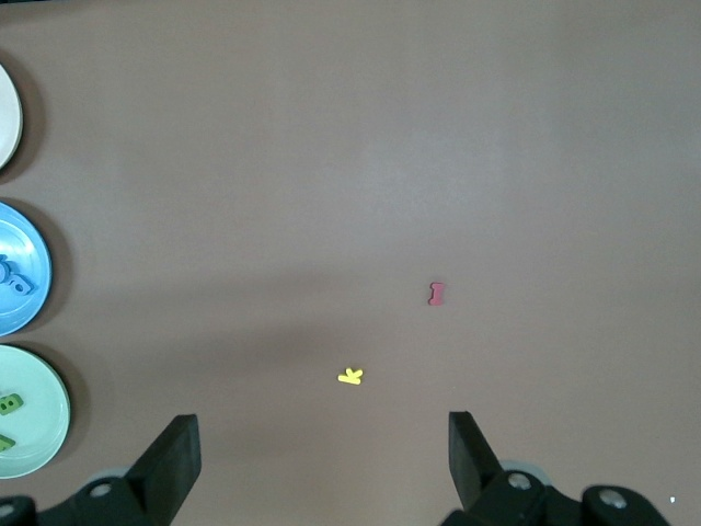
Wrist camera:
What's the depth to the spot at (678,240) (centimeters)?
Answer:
60.4 centimeters.
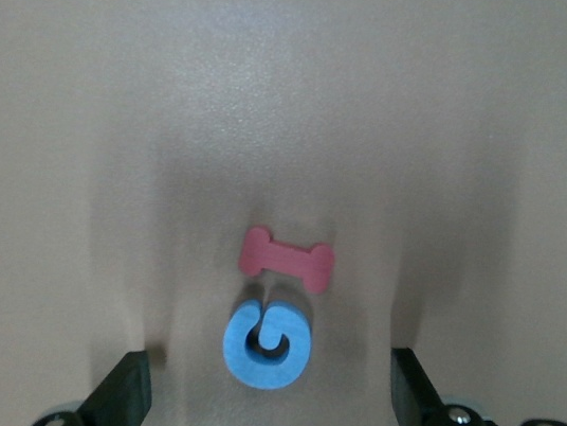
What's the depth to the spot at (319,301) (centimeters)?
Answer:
15.1 centimeters.
